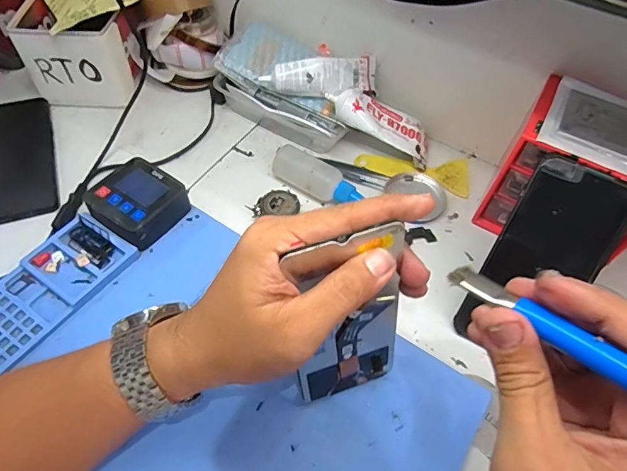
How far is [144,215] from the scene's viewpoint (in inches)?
15.46

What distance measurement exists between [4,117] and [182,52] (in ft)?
0.686

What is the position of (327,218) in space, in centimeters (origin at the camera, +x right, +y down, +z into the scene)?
(0.7, -0.9, 22.9)

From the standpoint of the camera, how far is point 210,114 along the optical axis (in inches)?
20.30

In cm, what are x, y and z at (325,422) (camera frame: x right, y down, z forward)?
(0.9, 13.8, 33.1)

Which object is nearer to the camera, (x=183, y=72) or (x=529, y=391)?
(x=529, y=391)

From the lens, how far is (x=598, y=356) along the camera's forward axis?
0.570ft

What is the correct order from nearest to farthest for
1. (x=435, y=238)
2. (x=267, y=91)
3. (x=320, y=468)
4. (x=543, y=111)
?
(x=320, y=468) < (x=543, y=111) < (x=435, y=238) < (x=267, y=91)

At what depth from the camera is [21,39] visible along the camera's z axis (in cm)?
45.7

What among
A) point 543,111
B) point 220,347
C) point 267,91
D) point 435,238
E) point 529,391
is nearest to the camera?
point 529,391

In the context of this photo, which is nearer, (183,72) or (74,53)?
(74,53)

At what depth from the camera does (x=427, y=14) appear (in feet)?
1.441

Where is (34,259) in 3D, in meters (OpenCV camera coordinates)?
(-0.238, 0.021, 0.383)

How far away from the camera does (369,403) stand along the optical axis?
339 millimetres

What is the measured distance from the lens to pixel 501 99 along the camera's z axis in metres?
0.467

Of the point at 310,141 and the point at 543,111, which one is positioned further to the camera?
the point at 310,141

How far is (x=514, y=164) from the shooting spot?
15.73 inches

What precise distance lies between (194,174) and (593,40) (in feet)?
1.277

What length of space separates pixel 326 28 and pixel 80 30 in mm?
260

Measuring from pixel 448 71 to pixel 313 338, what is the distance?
0.372 m

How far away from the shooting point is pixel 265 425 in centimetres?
32.6

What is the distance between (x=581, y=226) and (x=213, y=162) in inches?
13.94

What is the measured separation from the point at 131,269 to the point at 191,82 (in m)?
0.269
